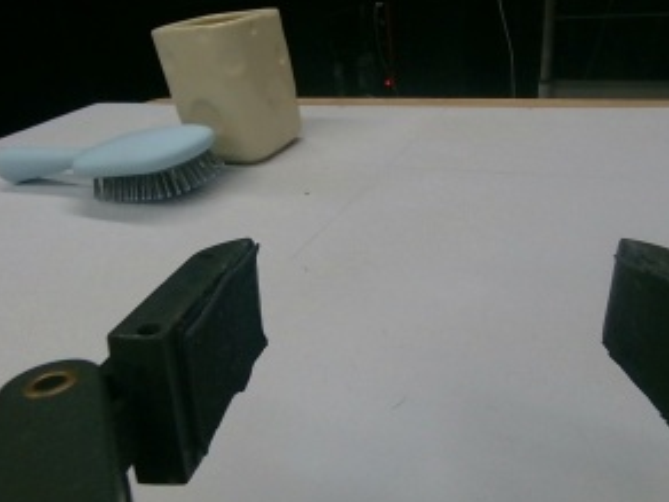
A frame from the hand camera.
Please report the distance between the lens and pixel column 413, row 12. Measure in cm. That's 169.2 centimeters.
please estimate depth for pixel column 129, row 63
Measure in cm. Somewhere near 139.6 centimeters.
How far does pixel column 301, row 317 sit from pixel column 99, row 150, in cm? About 24.1 centimeters.
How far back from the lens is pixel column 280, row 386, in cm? That's 20.1 centimeters.
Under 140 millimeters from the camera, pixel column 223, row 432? no
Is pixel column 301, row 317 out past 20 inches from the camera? no
